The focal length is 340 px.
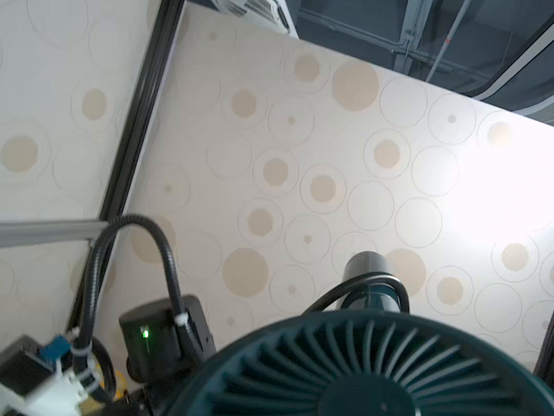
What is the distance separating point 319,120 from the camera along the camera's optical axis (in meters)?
0.78

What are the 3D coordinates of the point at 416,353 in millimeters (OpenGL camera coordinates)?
(29, -29, -67)

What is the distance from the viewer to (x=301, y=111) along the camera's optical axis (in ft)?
2.58

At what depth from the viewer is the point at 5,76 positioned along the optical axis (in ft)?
2.03

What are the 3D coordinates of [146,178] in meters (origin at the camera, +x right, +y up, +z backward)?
(-0.283, 0.061, -0.880)

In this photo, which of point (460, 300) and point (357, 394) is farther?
point (460, 300)

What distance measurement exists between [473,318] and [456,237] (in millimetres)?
174

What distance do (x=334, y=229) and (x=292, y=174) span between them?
0.15 metres

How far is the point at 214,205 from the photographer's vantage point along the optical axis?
83.7cm

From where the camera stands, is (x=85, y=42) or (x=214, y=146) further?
(x=214, y=146)

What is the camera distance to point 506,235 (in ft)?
2.17

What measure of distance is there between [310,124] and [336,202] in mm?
173

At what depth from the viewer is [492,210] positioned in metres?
0.67

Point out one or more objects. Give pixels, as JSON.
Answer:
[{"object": "black cord", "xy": [337, 289]}]

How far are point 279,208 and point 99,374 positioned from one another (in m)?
0.49

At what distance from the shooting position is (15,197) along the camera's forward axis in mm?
692

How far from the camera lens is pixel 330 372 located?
6.8 cm

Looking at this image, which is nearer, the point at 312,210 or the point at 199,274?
the point at 312,210
